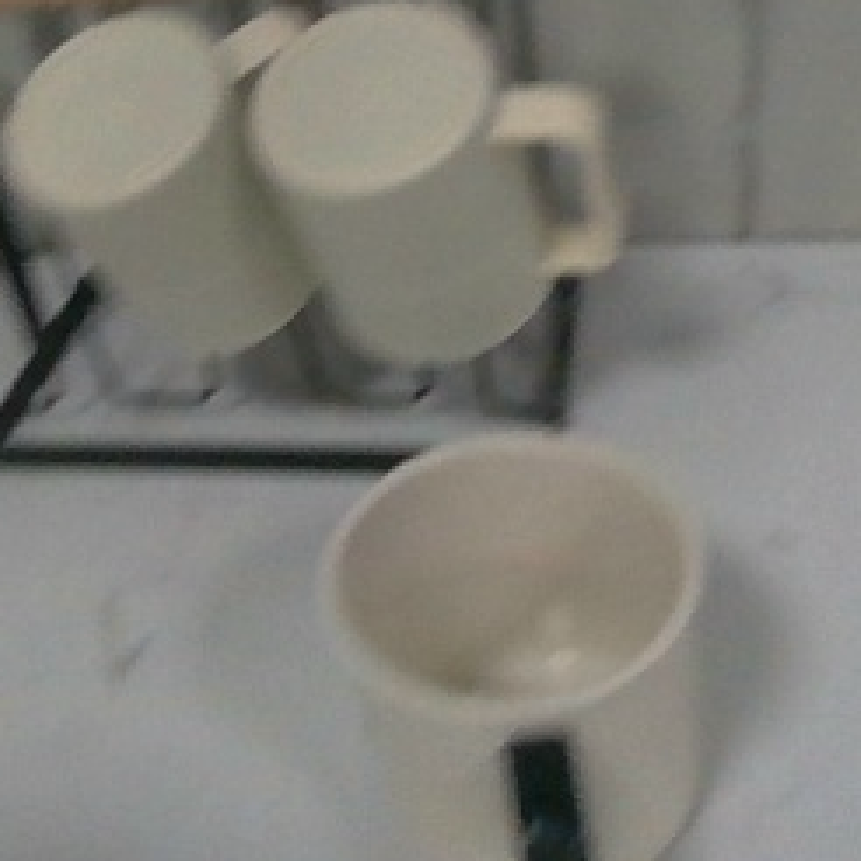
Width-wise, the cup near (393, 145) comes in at 9.4 centimetres.
